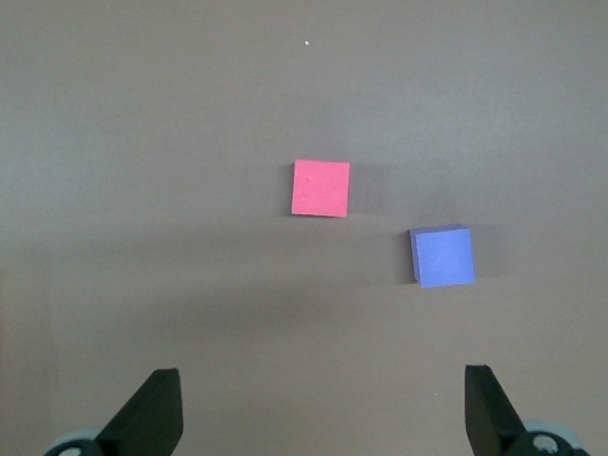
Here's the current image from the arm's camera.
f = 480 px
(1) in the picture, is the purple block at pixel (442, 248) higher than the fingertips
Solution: Yes
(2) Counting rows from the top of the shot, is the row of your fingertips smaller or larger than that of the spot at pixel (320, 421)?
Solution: Smaller
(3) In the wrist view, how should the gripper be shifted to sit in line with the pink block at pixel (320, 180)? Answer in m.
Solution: 0.023 m to the left, 0.040 m up
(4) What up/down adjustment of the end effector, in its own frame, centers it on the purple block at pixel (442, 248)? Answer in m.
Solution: 0.034 m down
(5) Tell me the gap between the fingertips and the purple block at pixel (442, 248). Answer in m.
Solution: Around 0.374 m
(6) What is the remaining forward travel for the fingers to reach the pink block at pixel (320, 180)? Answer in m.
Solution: Around 0.363 m
